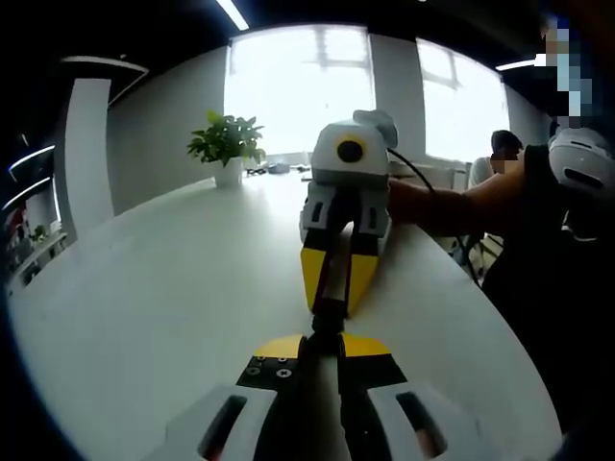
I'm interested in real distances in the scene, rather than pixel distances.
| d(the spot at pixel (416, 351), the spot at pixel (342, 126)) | 18.4 cm |
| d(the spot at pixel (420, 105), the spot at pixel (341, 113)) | 95.3 cm |
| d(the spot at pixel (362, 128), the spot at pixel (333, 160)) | 3.9 cm |
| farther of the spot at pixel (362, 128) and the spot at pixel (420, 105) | the spot at pixel (420, 105) |
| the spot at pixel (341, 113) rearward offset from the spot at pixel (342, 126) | 176.1 cm |
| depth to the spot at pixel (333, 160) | 16.4 cm |
